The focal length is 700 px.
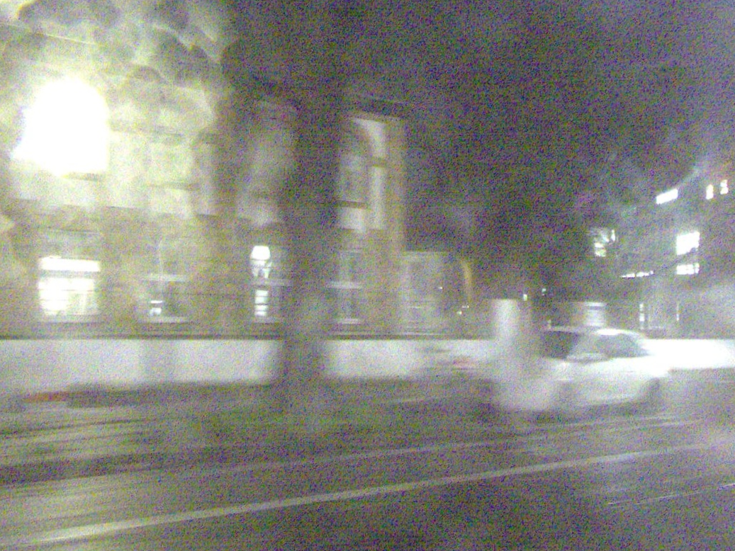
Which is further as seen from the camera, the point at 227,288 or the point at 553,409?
the point at 227,288

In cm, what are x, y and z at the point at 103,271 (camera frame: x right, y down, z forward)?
(-679, -9, 1800)

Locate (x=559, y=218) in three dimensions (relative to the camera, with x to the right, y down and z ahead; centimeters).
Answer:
(720, -204, 2619)

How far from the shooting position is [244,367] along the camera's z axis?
44.0 ft

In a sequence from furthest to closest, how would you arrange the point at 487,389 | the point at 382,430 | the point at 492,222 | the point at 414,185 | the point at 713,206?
the point at 414,185, the point at 713,206, the point at 492,222, the point at 487,389, the point at 382,430

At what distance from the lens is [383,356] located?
15.0m

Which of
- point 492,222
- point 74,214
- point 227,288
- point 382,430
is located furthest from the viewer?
point 492,222

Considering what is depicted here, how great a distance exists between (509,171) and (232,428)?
26.7ft

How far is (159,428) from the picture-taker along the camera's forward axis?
8395 millimetres

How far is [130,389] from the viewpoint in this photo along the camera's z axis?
12.3m

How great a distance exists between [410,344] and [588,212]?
1378 cm

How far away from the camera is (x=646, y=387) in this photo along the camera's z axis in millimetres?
12261

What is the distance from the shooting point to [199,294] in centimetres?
1922

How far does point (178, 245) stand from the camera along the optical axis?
64.6 feet

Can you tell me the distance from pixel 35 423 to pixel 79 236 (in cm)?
1166

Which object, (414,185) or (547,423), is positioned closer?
(547,423)

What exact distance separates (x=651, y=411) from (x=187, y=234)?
1269 centimetres

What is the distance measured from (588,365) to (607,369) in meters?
0.44

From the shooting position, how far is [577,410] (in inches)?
467

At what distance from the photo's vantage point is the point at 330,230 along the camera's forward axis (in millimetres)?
9761

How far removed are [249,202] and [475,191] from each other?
73.5 feet

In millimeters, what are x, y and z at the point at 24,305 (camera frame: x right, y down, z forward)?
(-8342, 707, 17023)

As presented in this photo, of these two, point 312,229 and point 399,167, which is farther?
point 399,167
